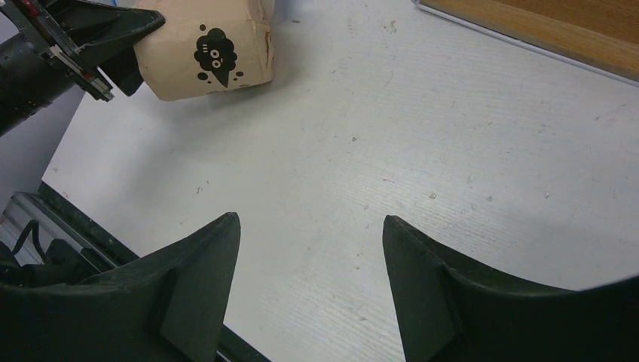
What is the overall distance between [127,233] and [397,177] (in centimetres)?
36.0

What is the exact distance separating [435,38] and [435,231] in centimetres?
18.7

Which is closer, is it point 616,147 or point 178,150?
point 616,147

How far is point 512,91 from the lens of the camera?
0.891 feet

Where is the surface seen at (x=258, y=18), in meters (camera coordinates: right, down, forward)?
(-0.057, -0.157, 0.316)

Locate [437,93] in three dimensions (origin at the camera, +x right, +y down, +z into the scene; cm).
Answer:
(11.1, -8.0, 30.0)

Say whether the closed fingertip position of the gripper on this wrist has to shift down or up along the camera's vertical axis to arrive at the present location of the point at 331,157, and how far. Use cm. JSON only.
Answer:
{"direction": "up", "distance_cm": 4.1}

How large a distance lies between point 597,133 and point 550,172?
42mm

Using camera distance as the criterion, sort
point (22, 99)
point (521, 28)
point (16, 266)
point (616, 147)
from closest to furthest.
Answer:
point (616, 147), point (521, 28), point (22, 99), point (16, 266)

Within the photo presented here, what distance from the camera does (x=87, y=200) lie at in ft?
1.62

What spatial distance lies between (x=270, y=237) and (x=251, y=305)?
0.07 m

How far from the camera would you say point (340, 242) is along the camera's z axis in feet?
0.99

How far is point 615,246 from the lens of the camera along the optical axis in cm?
21.7

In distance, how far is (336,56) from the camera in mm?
361

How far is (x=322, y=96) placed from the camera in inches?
13.95

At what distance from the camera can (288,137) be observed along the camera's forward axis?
0.36 m

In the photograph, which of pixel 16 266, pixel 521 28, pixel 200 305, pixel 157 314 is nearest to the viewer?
pixel 157 314

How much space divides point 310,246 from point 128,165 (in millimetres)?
323

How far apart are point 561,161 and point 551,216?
0.04m

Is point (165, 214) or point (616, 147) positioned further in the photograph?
point (165, 214)

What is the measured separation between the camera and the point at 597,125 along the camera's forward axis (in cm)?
23.9

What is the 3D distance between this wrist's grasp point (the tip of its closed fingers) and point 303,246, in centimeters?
17.3

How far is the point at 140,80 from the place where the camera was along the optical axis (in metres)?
0.34

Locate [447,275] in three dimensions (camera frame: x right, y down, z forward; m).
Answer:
(0.032, 0.023, 0.079)

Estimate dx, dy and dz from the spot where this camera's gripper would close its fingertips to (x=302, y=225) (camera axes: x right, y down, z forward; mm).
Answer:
(-11, 25, 174)

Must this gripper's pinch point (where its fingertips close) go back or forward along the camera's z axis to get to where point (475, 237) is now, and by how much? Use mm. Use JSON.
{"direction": "forward", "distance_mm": 105}

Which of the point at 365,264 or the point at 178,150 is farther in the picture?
the point at 178,150
